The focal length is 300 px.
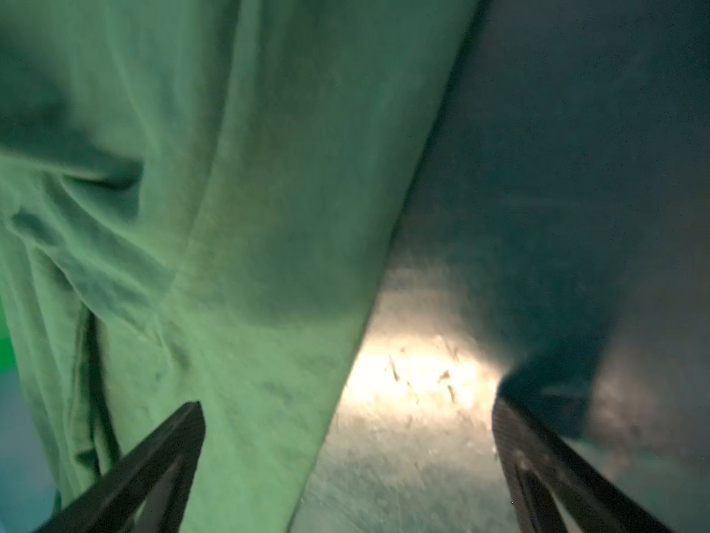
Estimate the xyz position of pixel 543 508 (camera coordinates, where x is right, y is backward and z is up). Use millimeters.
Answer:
(49, -84, -59)

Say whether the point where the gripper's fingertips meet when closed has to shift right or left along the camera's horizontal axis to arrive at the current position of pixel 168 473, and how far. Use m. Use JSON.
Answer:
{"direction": "left", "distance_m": 0.045}

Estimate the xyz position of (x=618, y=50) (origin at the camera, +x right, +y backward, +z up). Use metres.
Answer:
(0.057, -0.064, 0.044)

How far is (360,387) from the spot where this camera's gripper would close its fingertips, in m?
0.023

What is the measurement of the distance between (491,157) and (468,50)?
2.6 centimetres

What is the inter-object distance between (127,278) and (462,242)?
15.4 cm

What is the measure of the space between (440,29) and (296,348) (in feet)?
0.362

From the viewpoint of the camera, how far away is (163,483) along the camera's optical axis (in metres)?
0.081

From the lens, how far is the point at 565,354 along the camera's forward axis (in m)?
0.088

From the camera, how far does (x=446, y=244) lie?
0.090 metres

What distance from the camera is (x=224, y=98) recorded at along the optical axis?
9.5 cm

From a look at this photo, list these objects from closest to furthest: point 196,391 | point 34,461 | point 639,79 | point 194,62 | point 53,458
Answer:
point 639,79 < point 194,62 < point 196,391 < point 53,458 < point 34,461

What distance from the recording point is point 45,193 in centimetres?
14.4

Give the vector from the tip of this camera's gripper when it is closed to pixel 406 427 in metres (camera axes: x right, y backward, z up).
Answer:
(0.025, -0.020, -0.011)

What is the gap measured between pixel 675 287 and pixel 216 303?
0.146 m

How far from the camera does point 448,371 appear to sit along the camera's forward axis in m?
0.103

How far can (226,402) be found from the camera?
0.149 metres

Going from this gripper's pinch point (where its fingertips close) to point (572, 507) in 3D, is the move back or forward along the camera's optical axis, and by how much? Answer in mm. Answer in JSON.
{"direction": "back", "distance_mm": 26}

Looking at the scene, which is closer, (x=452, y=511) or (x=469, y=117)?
(x=469, y=117)

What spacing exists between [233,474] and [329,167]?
0.546ft

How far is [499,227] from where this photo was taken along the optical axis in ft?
0.275

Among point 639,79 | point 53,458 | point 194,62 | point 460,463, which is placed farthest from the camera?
point 53,458

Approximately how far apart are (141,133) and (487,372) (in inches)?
5.92

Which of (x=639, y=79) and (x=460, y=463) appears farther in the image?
(x=460, y=463)

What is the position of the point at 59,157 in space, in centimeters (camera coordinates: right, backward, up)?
(-13.4, -12.6, 4.6)

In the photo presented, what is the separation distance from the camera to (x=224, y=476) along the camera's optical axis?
0.173m
